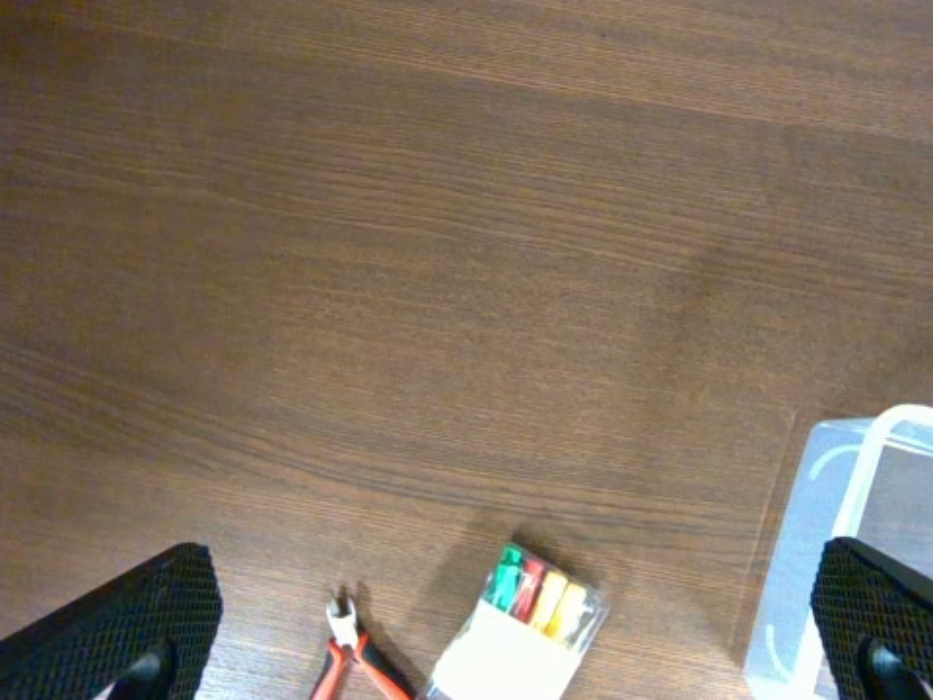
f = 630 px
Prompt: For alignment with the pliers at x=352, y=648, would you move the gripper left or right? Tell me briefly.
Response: Relative to the gripper, the pliers at x=352, y=648 is on the left.

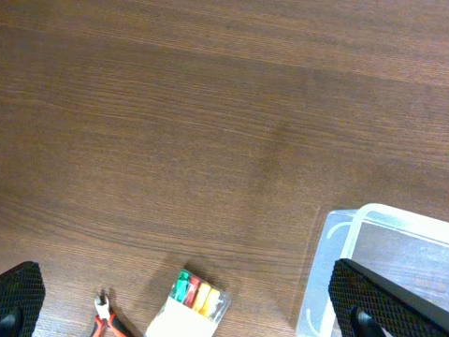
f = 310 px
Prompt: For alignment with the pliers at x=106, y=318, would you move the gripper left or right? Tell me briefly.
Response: Relative to the gripper, the pliers at x=106, y=318 is on the left.

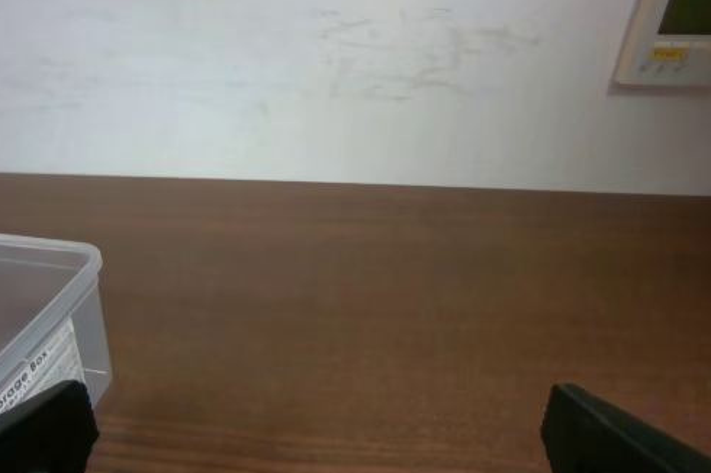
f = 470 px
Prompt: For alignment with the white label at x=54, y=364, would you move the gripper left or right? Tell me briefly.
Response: Relative to the gripper, the white label at x=54, y=364 is on the left.

